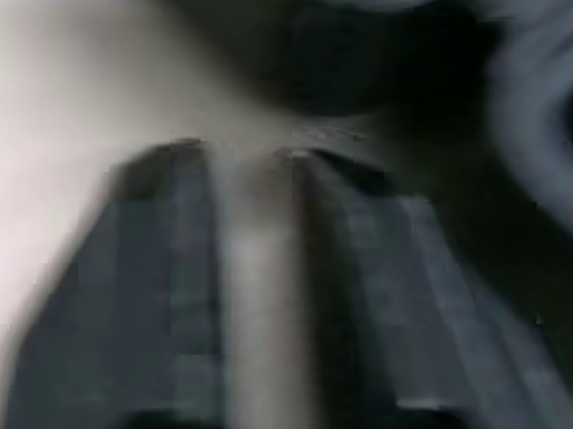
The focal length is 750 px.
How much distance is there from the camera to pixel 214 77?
108 mm

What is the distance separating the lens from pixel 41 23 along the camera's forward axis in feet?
0.357

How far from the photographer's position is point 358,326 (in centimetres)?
6.3

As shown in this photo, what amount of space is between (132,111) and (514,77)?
5.1cm

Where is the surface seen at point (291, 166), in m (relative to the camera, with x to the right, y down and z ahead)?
(0.000, -0.006, 0.091)

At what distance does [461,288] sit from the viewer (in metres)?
0.065

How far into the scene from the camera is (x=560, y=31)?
3.39 inches

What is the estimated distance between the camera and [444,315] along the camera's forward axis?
62 millimetres

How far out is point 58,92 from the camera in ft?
0.340

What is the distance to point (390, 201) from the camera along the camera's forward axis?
0.072 metres

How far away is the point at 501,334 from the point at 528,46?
3.8 centimetres

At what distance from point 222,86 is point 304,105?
0.014 meters

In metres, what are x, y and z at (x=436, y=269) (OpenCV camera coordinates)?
(0.013, 0.005, 0.066)

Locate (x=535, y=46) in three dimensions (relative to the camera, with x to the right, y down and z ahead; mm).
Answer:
(28, -19, 85)

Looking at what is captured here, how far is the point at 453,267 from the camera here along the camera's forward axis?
2.61 inches
